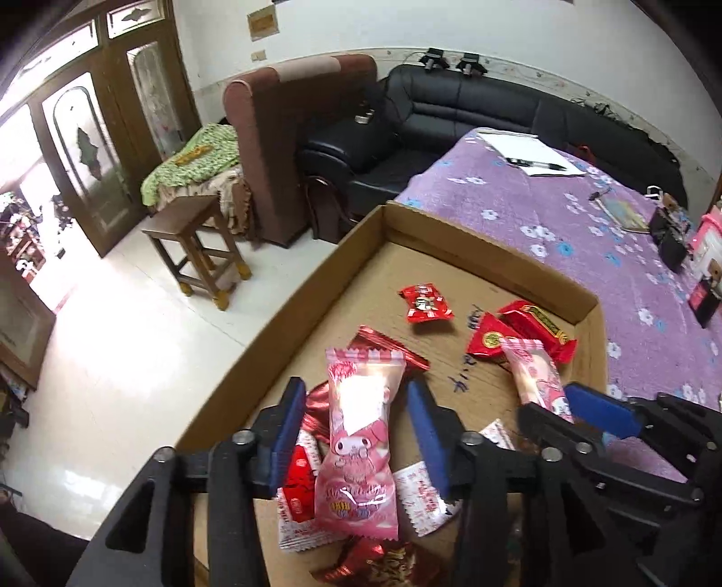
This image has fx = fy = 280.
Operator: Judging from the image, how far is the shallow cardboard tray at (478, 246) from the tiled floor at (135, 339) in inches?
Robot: 63.9 in.
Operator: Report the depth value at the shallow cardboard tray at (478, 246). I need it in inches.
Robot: 7.8 in.
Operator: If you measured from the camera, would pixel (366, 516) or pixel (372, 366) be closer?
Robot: Pixel (366, 516).
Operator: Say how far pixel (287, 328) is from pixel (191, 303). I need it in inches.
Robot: 53.6 in.
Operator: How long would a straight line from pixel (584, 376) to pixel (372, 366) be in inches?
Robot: 6.1 in.
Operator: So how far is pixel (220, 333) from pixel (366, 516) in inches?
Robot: 47.5 in.
